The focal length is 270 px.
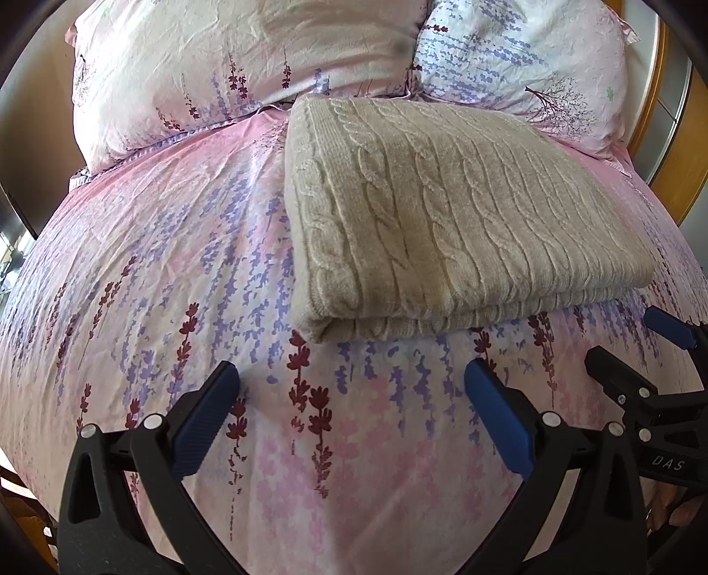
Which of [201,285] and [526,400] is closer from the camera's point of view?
[526,400]

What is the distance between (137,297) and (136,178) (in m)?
0.200

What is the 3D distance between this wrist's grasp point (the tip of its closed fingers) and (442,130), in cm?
13.8

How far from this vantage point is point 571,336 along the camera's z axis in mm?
118

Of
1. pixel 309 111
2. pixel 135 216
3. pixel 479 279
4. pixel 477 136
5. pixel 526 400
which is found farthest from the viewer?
pixel 135 216

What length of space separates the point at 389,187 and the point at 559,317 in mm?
123

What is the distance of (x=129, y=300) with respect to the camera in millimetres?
134

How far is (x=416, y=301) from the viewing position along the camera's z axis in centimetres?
9.8

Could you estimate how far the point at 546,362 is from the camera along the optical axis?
0.111 metres

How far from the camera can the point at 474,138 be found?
133 mm

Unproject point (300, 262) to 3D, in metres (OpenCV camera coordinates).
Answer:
(-0.019, -0.010, 0.098)

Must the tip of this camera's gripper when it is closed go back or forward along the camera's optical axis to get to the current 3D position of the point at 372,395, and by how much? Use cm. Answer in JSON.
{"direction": "back", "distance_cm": 2.7}

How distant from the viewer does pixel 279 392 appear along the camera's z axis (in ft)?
0.338

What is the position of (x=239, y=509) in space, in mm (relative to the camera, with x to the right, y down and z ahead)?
(-45, 87, 74)

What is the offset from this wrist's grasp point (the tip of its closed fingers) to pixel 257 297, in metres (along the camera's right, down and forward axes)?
(-0.048, -0.030, 0.002)

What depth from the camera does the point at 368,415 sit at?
0.323ft

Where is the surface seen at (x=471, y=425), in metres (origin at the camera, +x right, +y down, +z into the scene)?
(0.050, 0.057, 0.095)

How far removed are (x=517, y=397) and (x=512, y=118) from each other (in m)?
0.247

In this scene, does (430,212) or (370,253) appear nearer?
(370,253)

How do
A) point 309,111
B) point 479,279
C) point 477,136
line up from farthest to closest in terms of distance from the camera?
point 309,111, point 477,136, point 479,279

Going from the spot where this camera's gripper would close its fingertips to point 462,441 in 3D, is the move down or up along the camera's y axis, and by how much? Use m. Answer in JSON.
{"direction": "down", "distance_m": 0.027}

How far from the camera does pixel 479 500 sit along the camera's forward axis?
0.249 ft

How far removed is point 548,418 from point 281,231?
15.8 cm

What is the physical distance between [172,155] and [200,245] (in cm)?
19.7

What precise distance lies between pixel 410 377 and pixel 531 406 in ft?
0.172

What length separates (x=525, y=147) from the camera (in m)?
0.139

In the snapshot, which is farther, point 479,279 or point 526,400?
point 479,279
